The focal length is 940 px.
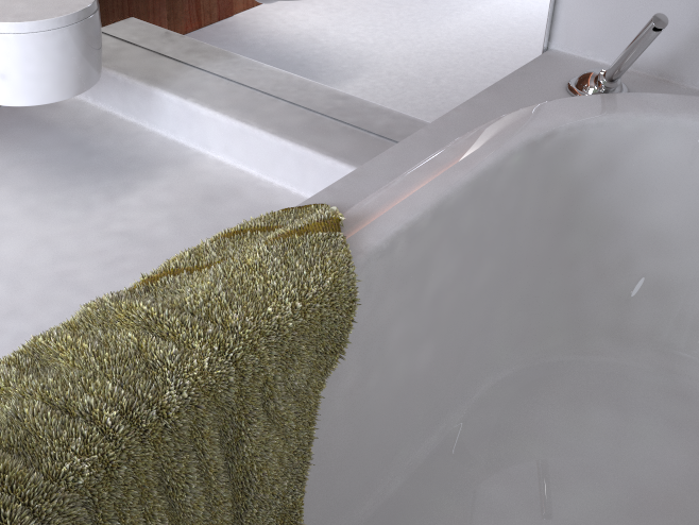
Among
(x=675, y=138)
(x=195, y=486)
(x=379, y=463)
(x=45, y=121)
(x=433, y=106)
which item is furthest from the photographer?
(x=45, y=121)

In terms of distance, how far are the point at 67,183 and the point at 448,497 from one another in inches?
51.9

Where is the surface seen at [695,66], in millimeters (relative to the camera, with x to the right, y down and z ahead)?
(632, -359, 1740)

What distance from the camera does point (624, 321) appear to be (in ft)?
5.60

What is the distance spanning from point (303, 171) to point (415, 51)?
15.4 inches

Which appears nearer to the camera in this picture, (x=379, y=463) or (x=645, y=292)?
(x=379, y=463)

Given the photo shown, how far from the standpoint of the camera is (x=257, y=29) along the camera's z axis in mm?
2349

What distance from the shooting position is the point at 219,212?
2.20 meters

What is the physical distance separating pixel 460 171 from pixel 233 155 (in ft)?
3.54

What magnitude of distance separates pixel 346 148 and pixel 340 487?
1.05 meters

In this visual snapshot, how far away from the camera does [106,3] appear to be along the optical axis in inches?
105

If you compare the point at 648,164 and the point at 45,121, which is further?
the point at 45,121

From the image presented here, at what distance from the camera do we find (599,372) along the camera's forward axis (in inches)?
65.8

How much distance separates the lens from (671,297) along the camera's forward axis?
1687 millimetres

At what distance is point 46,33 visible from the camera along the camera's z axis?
2004mm

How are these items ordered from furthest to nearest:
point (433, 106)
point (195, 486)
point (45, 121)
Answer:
point (45, 121) → point (433, 106) → point (195, 486)

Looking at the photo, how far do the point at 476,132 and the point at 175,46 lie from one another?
1.32 metres

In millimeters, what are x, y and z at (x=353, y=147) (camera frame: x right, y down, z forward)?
(8, -272, 2217)

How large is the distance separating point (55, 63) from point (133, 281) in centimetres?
53

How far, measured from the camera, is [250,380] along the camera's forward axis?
1.04m

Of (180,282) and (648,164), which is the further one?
(648,164)

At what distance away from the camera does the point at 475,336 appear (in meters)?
1.57

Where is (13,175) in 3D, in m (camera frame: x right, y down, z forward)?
(-0.83, -0.21, 2.31)
